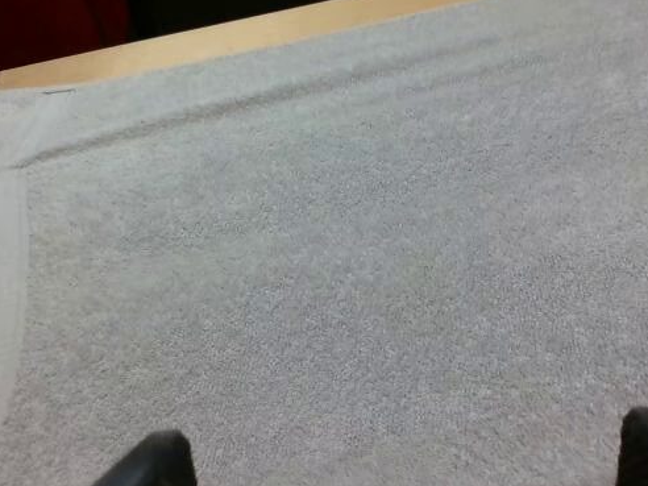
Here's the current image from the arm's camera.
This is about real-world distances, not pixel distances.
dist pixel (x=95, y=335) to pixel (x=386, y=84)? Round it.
Roughly 11 in in a straight line.
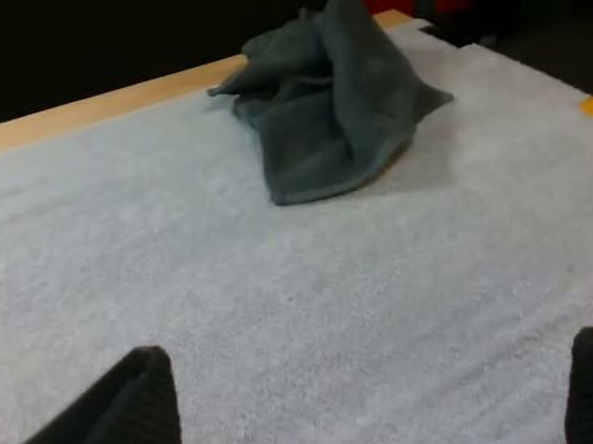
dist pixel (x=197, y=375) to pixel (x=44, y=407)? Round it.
Roughly 4 in in a straight line.
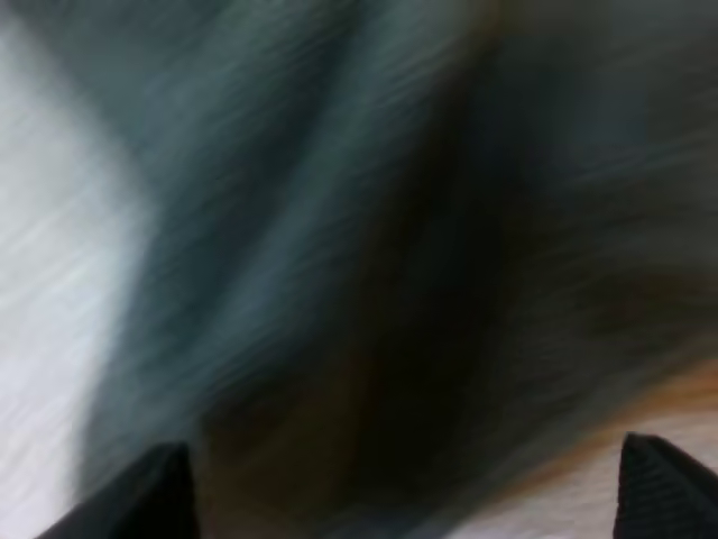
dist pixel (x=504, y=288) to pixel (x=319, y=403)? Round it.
Roughly 2 in in a straight line.
